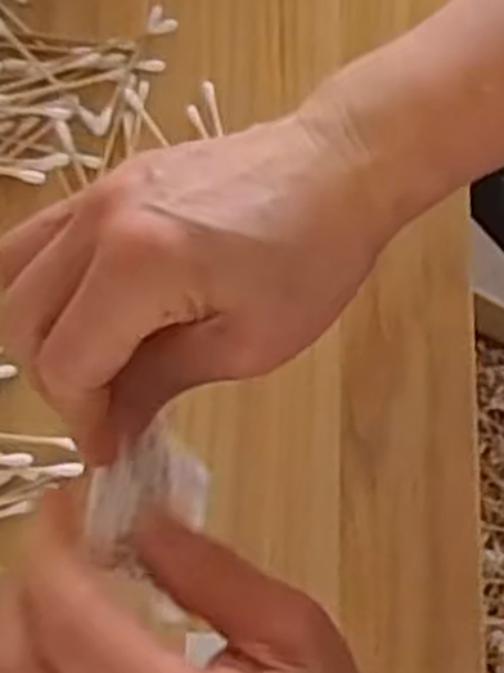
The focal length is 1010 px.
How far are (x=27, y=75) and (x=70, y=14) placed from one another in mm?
43

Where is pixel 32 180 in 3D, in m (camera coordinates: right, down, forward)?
(-0.096, -0.069, 0.461)

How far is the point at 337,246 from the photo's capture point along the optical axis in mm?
288

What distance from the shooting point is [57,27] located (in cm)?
49.4

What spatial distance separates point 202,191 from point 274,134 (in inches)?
1.26

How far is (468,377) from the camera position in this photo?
1.444 feet

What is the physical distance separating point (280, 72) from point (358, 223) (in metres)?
0.245

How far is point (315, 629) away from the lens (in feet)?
0.948

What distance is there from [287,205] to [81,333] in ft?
0.215

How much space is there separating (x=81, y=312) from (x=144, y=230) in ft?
0.090

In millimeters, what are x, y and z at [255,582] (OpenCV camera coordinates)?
(2, 70, 294)

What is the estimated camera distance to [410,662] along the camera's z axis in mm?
416

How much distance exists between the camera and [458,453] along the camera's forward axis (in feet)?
1.424

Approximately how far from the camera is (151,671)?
10.25 inches

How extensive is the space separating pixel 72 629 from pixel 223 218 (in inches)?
4.42

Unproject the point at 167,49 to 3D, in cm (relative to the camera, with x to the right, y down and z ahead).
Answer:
(-3.9, -13.5, 47.9)

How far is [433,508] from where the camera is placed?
43.0 centimetres

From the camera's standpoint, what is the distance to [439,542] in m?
0.427
